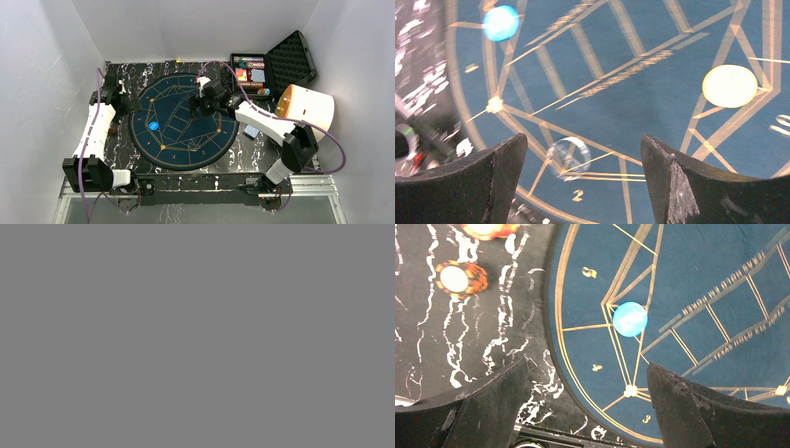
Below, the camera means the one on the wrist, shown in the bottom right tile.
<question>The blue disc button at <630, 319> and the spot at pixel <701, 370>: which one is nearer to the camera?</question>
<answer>the blue disc button at <630, 319></answer>
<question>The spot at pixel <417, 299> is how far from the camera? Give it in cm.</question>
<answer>approximately 27.1 centimetres</answer>
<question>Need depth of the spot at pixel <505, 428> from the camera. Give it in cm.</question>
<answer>approximately 11.2 centimetres</answer>
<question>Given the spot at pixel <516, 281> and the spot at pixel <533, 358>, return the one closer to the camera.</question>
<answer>the spot at pixel <516, 281></answer>
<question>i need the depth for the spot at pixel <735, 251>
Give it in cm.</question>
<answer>approximately 27.4 centimetres</answer>
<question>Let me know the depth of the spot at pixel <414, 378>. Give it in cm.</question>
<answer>approximately 31.3 centimetres</answer>
